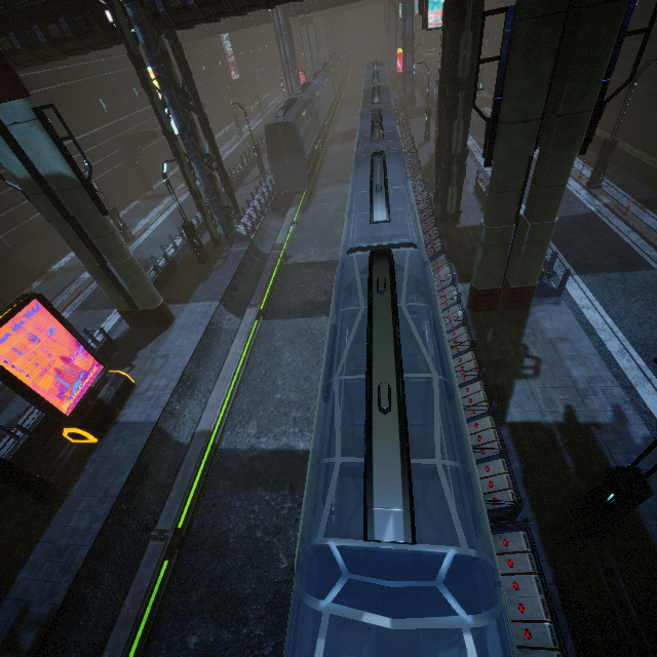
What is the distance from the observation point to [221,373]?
1345 centimetres

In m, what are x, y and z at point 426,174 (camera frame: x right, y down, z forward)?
(7.17, -11.29, 24.02)

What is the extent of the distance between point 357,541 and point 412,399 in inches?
120

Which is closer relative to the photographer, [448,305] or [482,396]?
[482,396]

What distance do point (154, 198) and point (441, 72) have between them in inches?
1028

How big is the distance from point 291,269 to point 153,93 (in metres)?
10.5

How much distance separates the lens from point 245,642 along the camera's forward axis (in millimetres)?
7887

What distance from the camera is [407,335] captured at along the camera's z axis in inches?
301

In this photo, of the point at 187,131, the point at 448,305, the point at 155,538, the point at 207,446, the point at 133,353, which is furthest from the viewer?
the point at 187,131

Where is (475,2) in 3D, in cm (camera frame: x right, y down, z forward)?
(555, -1228, 1238)

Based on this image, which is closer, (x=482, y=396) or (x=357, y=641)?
(x=357, y=641)

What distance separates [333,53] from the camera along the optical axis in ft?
172

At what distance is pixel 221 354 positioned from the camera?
49.1 feet

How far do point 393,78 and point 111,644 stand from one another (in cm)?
6720

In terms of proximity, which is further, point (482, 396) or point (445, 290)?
point (445, 290)

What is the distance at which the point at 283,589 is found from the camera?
27.9 ft

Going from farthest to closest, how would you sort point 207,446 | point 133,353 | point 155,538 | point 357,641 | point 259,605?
point 133,353 → point 207,446 → point 155,538 → point 259,605 → point 357,641

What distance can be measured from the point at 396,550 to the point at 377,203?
8637 mm

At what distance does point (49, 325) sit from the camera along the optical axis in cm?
1759

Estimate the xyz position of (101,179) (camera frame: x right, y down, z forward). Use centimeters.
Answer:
(-1891, -1242, 2731)

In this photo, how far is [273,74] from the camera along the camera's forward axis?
7350 centimetres

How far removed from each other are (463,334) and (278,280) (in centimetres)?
1116

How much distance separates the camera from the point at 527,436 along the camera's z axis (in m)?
9.20
